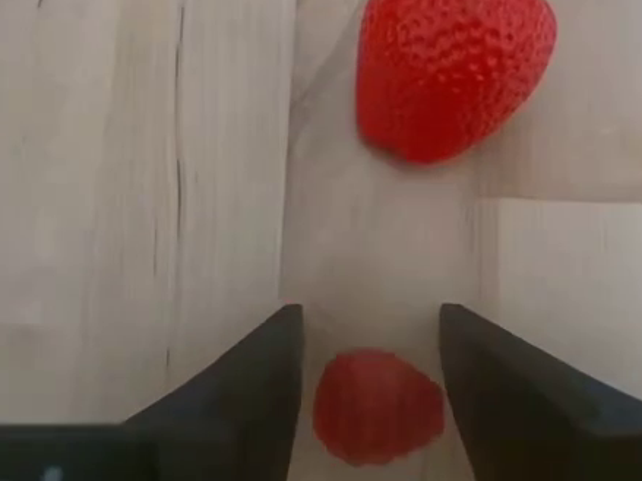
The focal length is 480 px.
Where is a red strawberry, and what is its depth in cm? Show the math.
Position in the image: (455, 60)
Endpoints: (357, 67), (546, 67)
Size in the image = 546 − 357 = 189 px
True size ≈ 3.8 cm
Distance = focal length × true size / size in the image = 480 × 3.8 / 189 = 9.7 cm
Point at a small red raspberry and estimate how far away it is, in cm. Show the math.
Position in the image: (378, 408)
Endpoints: (378, 350), (378, 464)
Size in the image = 464 − 350 = 114 px
True size ≈ 2.4 cm
Distance = focal length × true size / size in the image = 480 × 2.4 / 114 = 10.1 cm
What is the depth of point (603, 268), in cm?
11.2
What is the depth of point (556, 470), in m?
0.06
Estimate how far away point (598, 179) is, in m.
0.12
